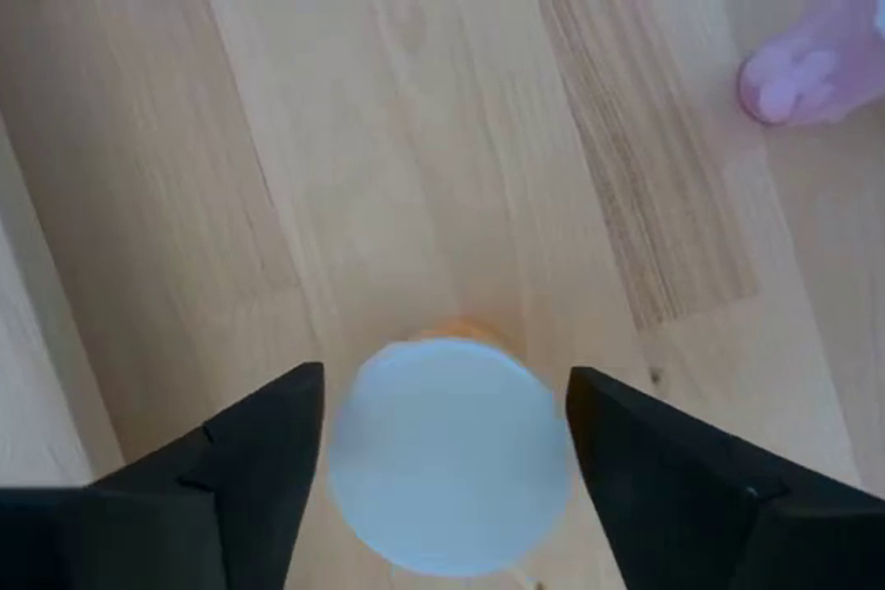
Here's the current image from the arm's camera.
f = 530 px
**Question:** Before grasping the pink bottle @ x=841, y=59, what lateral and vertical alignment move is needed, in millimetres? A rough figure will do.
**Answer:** 84 to the right / 65 up

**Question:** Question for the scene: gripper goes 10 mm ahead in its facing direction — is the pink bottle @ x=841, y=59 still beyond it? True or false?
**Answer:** True.

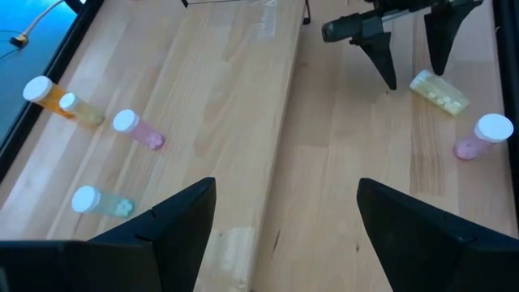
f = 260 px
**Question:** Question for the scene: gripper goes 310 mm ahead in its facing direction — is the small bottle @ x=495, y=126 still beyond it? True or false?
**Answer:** False.

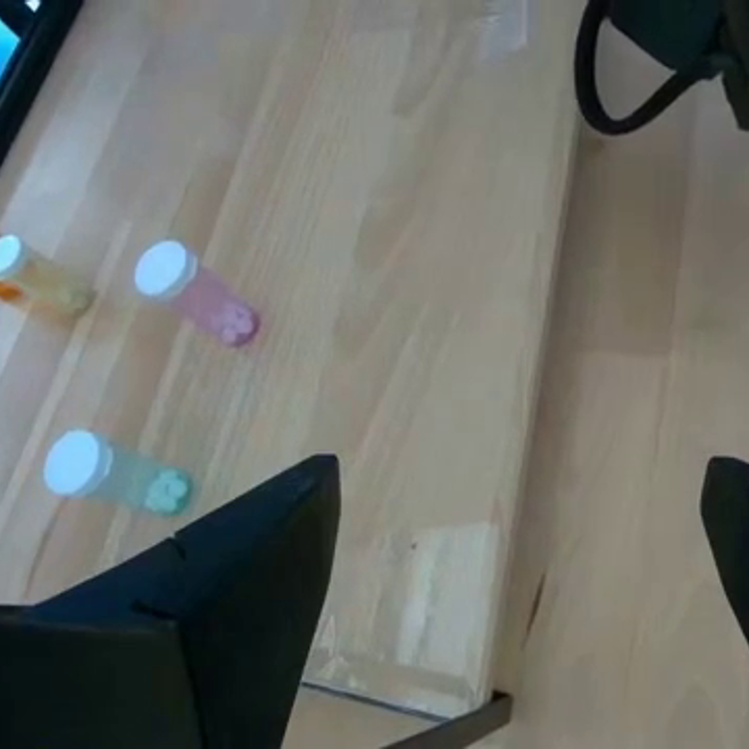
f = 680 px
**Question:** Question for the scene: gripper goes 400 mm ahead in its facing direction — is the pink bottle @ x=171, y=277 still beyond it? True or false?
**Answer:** False.

